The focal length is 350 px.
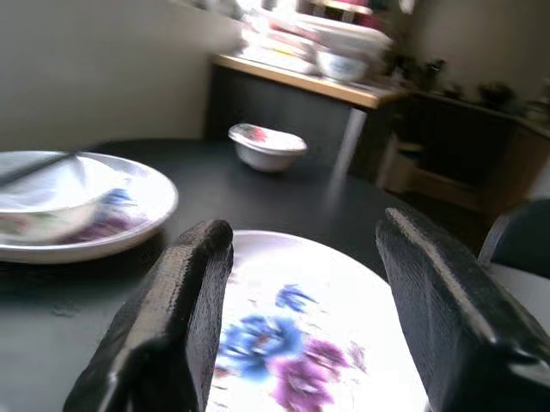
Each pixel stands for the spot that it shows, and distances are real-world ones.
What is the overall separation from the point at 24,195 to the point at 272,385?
293 mm

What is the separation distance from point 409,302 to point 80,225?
32.4 centimetres

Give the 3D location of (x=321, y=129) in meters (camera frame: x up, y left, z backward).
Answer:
(0.168, -0.108, -0.806)

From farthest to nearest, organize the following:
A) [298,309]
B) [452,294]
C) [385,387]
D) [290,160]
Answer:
[290,160]
[298,309]
[385,387]
[452,294]

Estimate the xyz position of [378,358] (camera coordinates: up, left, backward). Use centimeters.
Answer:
(-11.0, -7.2, -24.3)

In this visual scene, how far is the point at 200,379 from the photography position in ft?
0.215

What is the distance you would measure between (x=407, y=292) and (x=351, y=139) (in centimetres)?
73.8

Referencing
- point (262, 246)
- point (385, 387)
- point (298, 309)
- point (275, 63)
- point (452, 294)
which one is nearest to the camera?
point (452, 294)

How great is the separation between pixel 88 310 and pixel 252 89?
2.218 ft

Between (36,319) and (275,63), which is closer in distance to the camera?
(36,319)

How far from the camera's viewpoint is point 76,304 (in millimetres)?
261

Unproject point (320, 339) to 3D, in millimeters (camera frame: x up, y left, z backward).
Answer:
(-102, -33, -258)

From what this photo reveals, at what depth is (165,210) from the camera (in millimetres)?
356

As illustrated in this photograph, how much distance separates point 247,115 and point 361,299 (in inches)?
25.51

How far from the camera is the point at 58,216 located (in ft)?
0.988

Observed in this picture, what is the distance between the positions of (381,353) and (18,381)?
228 millimetres

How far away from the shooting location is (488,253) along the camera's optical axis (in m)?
0.791

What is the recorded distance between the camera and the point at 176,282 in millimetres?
65

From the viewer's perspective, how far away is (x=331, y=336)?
0.859 ft

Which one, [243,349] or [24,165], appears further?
[24,165]

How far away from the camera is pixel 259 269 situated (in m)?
0.325

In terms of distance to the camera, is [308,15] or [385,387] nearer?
[385,387]

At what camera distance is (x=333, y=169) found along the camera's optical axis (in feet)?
2.605
